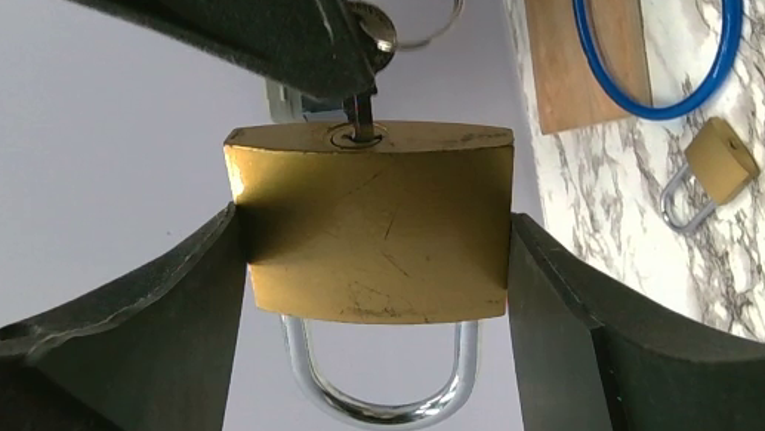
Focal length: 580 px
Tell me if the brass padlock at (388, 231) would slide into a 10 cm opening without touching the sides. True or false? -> true
